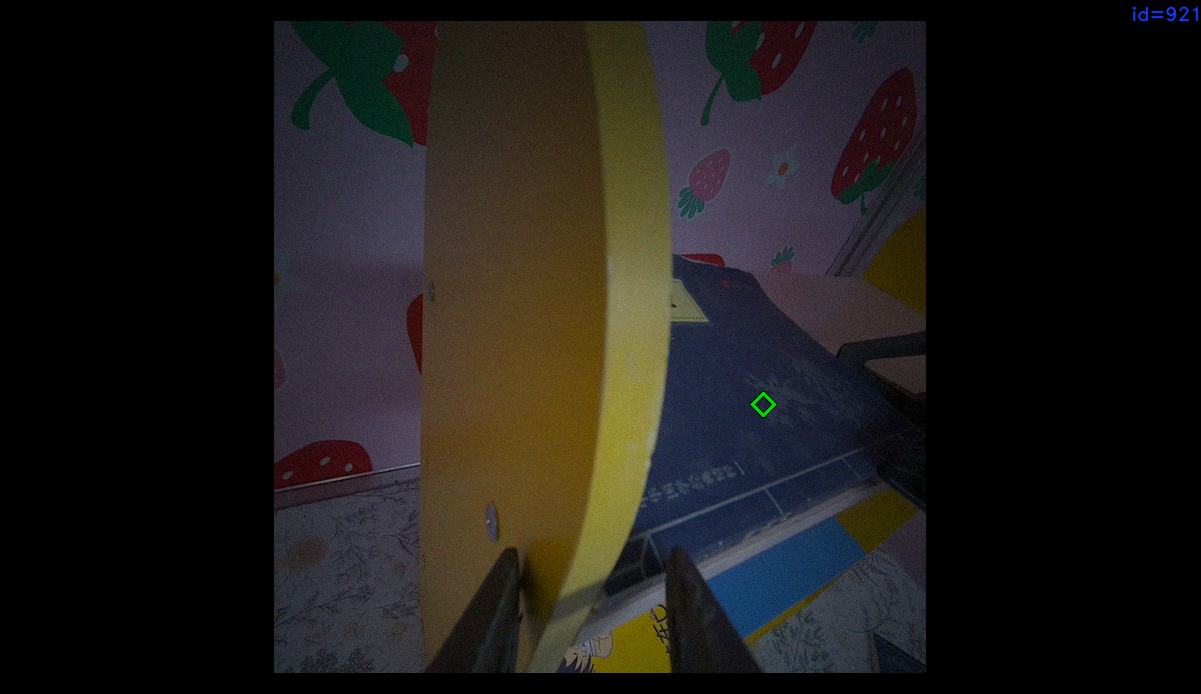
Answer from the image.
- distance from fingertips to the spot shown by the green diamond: 10.2 cm
